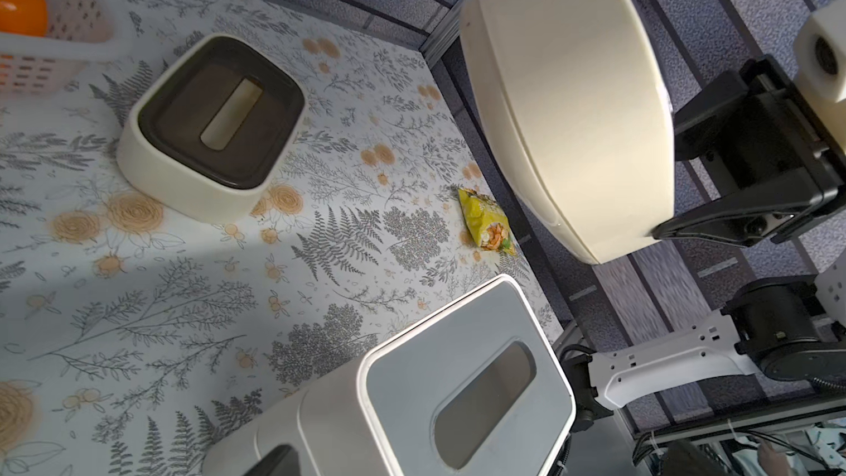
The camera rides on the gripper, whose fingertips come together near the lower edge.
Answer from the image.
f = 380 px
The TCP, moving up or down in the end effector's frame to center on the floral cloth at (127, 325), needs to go 10.7 centimetres down.
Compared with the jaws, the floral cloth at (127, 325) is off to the left.
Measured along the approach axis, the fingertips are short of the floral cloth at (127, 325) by 18.7 centimetres.
